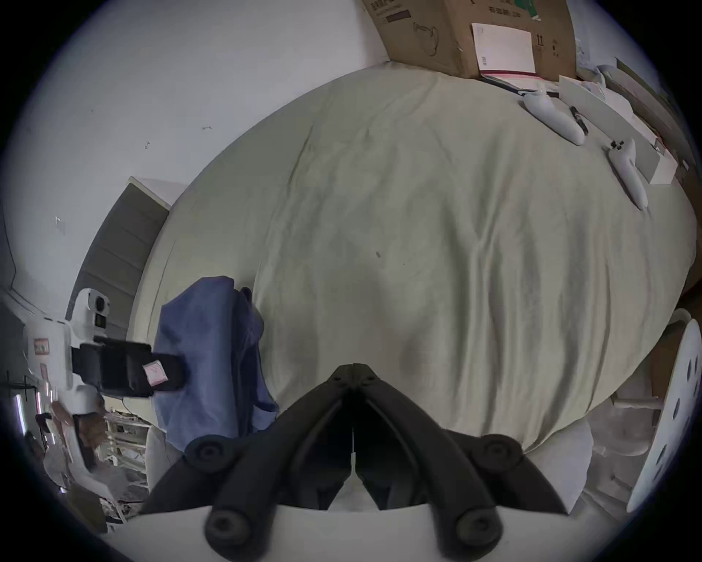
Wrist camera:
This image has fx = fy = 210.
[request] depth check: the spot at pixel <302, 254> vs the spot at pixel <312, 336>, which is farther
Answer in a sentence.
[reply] The spot at pixel <302, 254> is further away.
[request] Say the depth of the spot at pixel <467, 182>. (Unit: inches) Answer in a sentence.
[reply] The depth is 6.7 in.
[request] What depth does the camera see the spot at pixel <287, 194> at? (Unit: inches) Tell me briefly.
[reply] Close to 10.9 in.
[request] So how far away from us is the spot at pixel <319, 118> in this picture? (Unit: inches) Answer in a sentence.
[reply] I'd say 15.3 in.
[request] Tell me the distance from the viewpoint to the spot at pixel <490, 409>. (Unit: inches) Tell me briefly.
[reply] 4.0 in.
